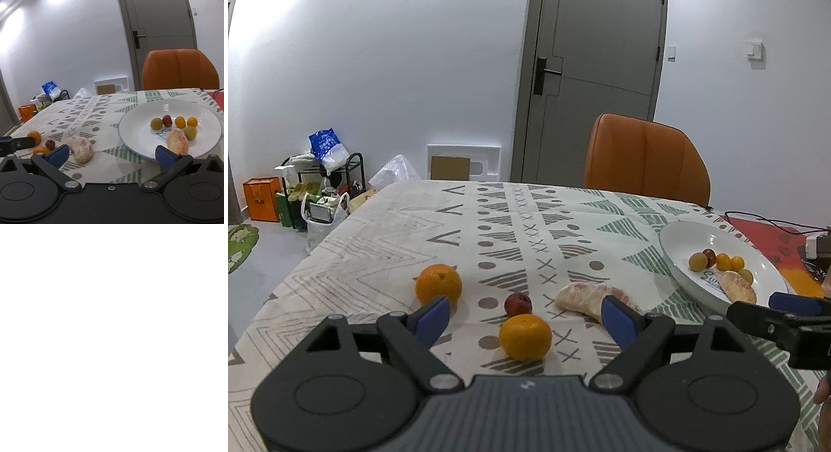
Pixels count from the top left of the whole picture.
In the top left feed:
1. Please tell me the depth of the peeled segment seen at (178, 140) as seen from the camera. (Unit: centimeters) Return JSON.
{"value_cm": 21.0}
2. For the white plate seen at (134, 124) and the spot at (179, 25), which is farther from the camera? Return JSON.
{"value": "spot at (179, 25)"}
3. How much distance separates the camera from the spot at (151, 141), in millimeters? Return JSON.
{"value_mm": 252}
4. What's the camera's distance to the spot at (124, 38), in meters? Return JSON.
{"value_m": 1.480}
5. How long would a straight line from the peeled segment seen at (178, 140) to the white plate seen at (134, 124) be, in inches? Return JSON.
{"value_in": 4.2}
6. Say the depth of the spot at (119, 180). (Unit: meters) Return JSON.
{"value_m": 0.189}
